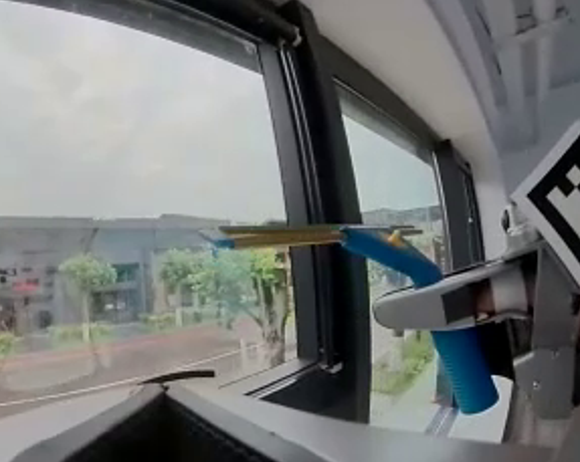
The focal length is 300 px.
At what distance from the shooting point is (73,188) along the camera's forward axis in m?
0.364

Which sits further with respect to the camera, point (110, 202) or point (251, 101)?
point (251, 101)

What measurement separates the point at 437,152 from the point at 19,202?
2.269 metres

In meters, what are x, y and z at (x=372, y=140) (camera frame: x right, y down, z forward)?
(0.326, -0.340, 1.224)

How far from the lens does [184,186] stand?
1.707 feet

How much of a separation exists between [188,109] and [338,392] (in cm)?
64.7

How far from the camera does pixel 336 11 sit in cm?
77.9

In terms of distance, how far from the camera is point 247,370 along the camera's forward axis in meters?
0.602

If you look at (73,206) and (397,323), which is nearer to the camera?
(397,323)

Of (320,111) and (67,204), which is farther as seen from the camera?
(320,111)

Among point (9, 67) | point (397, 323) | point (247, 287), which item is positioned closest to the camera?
point (397, 323)

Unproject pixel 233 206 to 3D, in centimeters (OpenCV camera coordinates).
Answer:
(-10.9, -4.9, 60.7)

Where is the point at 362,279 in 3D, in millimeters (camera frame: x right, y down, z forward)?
(152, 99, 672)

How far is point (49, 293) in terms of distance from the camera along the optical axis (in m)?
0.324

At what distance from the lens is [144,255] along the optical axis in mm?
448

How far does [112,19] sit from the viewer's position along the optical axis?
16.76 inches

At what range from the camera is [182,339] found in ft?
1.605

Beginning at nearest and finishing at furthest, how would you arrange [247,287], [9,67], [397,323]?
[397,323], [9,67], [247,287]

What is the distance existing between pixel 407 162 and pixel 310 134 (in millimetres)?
1035

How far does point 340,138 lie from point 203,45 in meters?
0.355

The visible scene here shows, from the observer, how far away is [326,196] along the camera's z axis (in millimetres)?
659

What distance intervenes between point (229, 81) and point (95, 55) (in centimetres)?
29.8

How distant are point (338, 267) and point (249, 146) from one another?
12.31 inches
